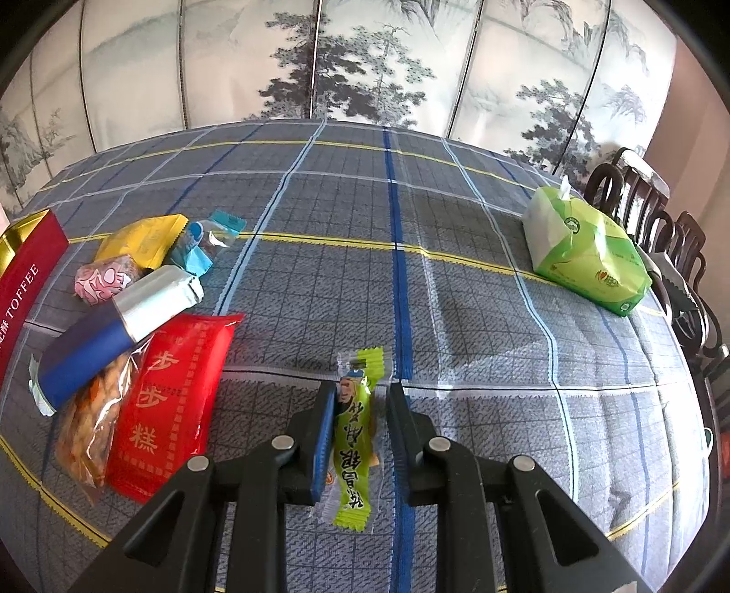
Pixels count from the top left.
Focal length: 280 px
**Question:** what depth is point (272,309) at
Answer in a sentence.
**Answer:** I'd estimate 0.153 metres.

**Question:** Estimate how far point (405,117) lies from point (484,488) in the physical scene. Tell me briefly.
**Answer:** Straight line: 1.014 metres.

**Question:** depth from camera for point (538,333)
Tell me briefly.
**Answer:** 0.165 metres, roughly.

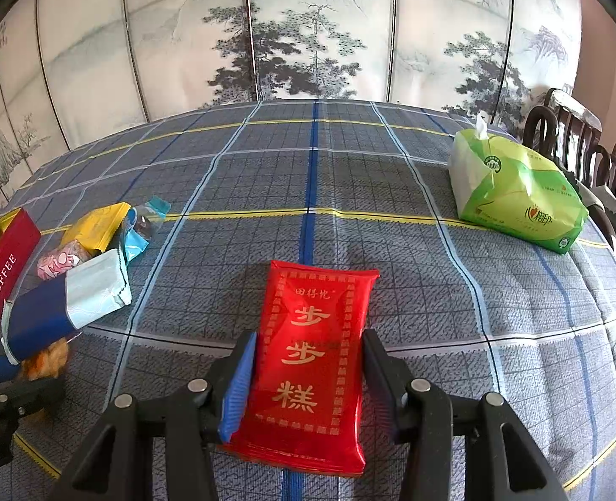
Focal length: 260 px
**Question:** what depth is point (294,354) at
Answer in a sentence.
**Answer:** I'd estimate 0.107 metres.

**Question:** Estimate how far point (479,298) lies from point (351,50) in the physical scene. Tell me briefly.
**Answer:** Straight line: 0.927 metres.

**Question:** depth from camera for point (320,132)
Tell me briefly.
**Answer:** 0.307 metres, roughly.

